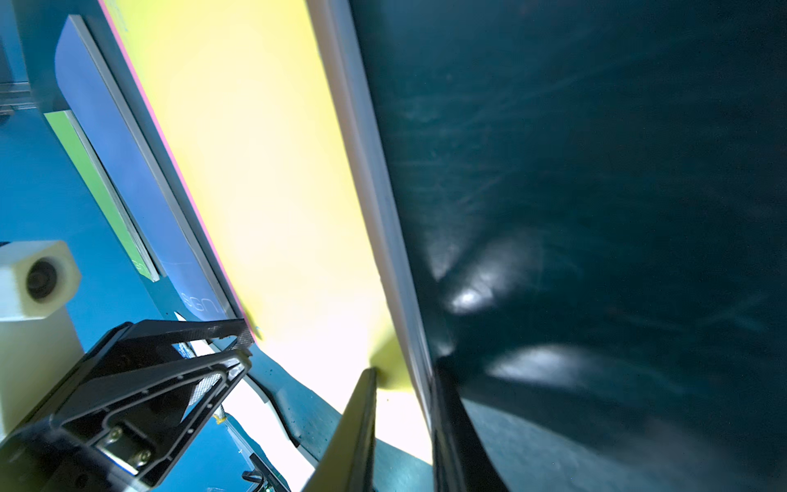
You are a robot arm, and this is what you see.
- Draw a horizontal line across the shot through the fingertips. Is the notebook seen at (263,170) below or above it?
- In the shot, the notebook seen at (263,170) is above the fingertips.
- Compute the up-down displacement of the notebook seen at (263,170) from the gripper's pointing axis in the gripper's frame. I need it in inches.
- Shift 3 inches up to line up.
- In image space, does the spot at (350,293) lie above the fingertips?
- Yep.
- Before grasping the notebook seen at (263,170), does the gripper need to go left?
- yep
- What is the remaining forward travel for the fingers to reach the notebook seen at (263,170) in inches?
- Looks like 1 inch.
